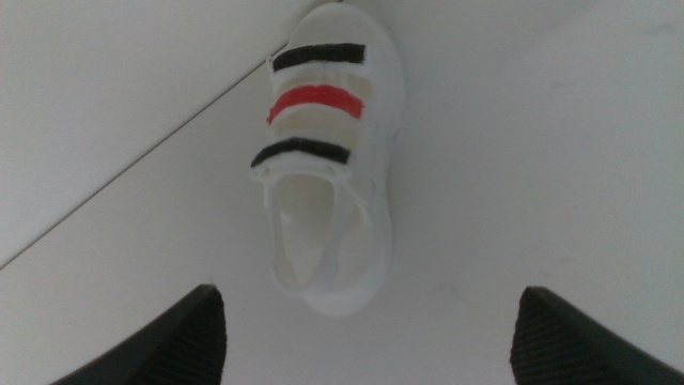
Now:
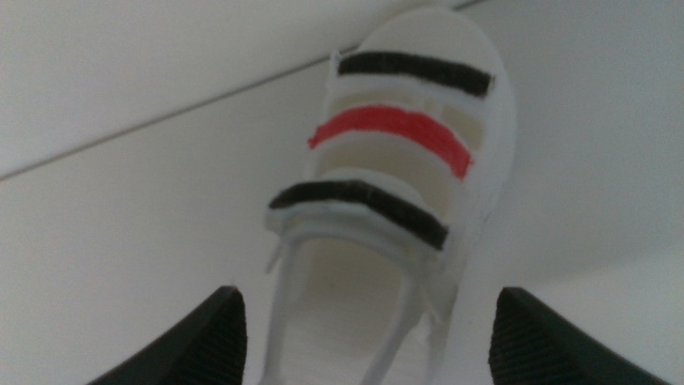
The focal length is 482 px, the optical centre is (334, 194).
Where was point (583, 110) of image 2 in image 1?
[444, 44]
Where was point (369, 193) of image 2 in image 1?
[300, 142]
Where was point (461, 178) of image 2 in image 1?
[358, 118]
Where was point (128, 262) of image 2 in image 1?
[182, 232]
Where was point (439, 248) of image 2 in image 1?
[345, 163]
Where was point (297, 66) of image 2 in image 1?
[253, 66]
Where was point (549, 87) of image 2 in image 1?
[420, 34]
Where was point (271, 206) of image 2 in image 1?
[252, 166]
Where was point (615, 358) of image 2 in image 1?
on the gripper
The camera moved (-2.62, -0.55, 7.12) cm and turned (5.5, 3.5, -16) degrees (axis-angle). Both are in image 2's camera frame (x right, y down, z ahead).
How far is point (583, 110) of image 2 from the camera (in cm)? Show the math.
In image 1: (444, 44)
Lens distortion: small
Corrected for the turn = (444, 44) rotated by (-5.5, -3.5, 16) degrees = (441, 125)
Shift in x = 441 − 583 = -142 px
Pixels from centre = 441 − 334 = 107 px
Depth = (focal length × move right − pixels from centre × move ahead) / shift = (482 × (-2.62) − 107 × 7.12) / (-142) = (-1262.84 − 761.84) / (-142) = -2024.68 / (-142) = 14.3 cm
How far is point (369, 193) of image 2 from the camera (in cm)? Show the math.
In image 1: (300, 142)
Lens distortion: small
Corrected for the turn = (300, 142) rotated by (-5.5, -3.5, 16) degrees = (280, 176)
Shift in x = 280 − 369 = -89 px
Pixels from centre = 280 − 334 = -54 px
Depth = (focal length × move right − pixels from centre × move ahead) / shift = (482 × (-2.62) − (-54) × 7.12) / (-89) = (-1262.84 − (-384.48)) / (-89) = -878.36 / (-89) = 9.9 cm
